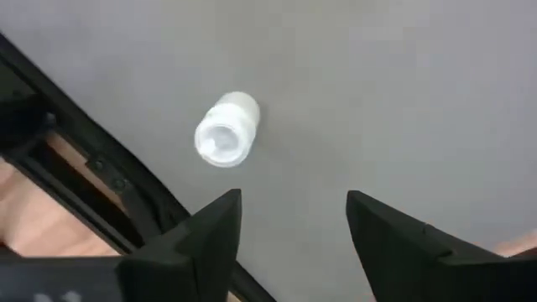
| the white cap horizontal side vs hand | Left. |
